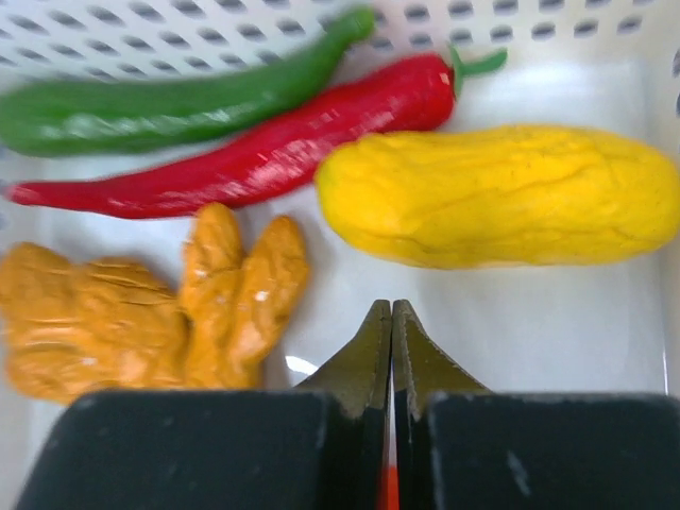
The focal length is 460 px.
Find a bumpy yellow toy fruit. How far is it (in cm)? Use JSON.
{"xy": [510, 196], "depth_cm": 13.8}
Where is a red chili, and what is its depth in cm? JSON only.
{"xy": [401, 100], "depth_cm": 16.1}
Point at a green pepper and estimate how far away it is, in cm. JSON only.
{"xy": [60, 117], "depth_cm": 17.5}
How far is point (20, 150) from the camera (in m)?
0.182
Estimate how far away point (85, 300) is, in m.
0.173
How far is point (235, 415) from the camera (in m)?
0.033
